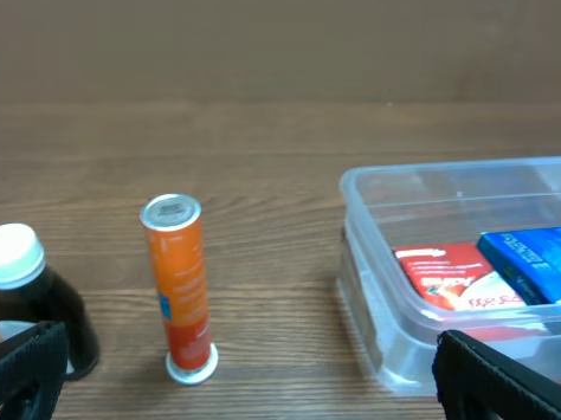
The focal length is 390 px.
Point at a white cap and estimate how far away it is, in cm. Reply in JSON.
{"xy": [7, 249], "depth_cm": 19.3}
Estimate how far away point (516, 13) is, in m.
0.549
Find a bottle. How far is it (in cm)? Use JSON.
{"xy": [33, 296], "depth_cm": 20.6}
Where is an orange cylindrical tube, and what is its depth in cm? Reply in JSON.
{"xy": [171, 214], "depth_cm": 17.9}
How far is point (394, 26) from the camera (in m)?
0.553
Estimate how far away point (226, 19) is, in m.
0.538
